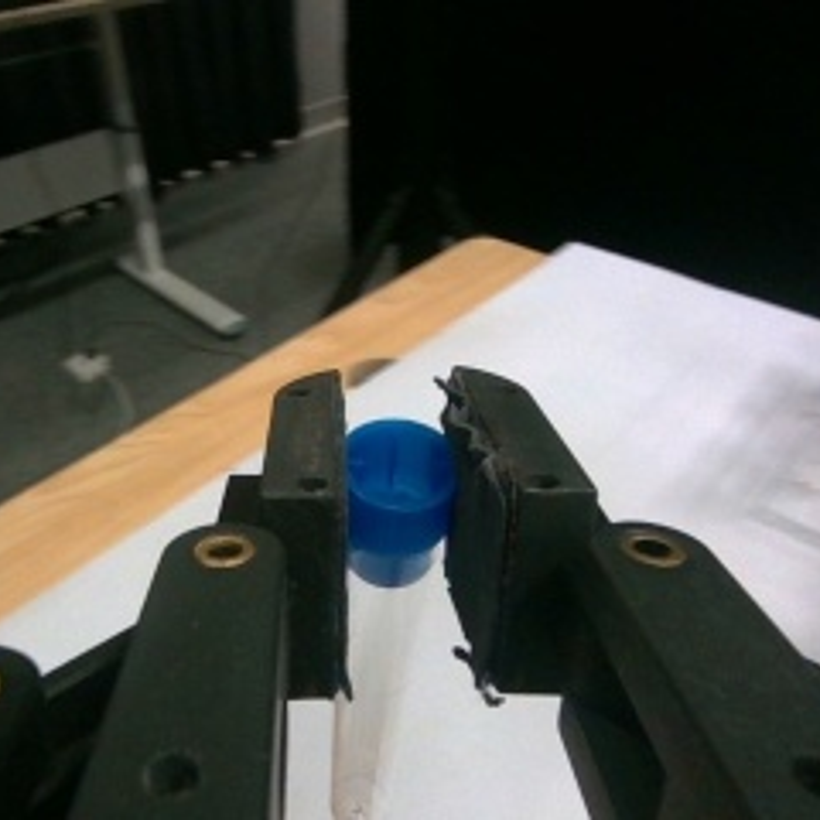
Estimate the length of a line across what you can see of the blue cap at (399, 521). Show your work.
Actual size ~ 2.1 cm
Edge pixels: (399, 421), (399, 585)
Size in pixels = 585 - 421 = 164 px
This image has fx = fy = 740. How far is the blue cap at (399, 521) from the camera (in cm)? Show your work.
Depth = focal length * actual size / size in pixels = 740 * 2.1 / 164 = 9.5 cm
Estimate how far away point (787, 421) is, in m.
0.46
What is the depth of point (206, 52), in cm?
223.3
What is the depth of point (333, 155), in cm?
256.9
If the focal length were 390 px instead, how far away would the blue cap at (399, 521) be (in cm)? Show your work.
Depth = focal length * actual size / size in pixels = 390 * 2.1 / 164 = 5.0 cm
